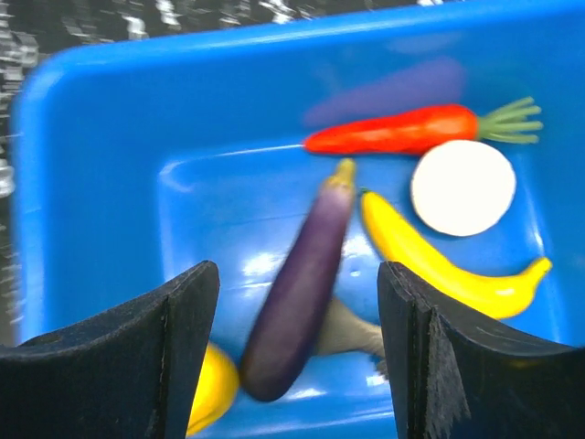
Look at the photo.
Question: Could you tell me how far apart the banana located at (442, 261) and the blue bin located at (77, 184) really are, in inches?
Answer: 10

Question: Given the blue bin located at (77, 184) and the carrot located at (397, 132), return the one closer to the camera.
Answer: blue bin

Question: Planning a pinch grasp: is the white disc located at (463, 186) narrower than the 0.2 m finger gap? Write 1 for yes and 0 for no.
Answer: 1

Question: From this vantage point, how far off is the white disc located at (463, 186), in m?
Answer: 0.31

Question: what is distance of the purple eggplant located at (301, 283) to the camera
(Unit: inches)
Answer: 12

